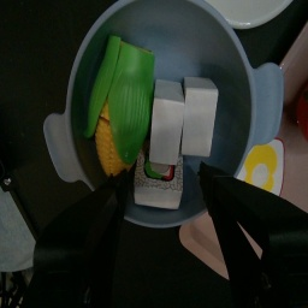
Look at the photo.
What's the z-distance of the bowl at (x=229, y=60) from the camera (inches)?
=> 4.9 in
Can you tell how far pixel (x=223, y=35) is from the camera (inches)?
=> 4.4 in
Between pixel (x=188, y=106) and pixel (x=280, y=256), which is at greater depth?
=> pixel (x=188, y=106)
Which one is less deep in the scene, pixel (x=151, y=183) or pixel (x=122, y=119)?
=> pixel (x=122, y=119)
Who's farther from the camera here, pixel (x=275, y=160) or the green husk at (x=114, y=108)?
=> pixel (x=275, y=160)
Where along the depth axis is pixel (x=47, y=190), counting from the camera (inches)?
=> 8.3 in
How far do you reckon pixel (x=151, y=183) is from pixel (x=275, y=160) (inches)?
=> 4.3 in
